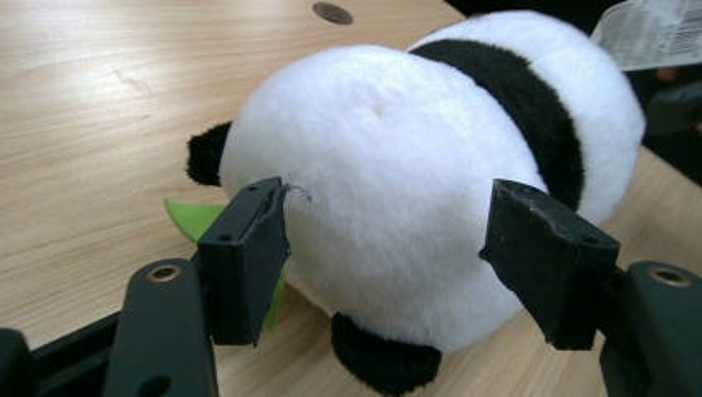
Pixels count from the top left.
Question: What's the z-distance of the panda at (x=398, y=191) from the camera?
a. 0.220 metres
b. 0.129 metres
Answer: b

Question: Compare the spot at (x=495, y=344) with the spot at (x=290, y=162): which one is closer to the camera?
a. the spot at (x=290, y=162)
b. the spot at (x=495, y=344)
Answer: a

Question: How far into the scene is the green felt leaf at (x=194, y=217), counting from the camera?
a. 0.096 metres
b. 0.179 metres
c. 0.052 metres
d. 0.331 metres
Answer: b

Question: Give me the depth of the spot at (x=30, y=262).
a. 0.081 metres
b. 0.042 metres
c. 0.155 metres
Answer: c

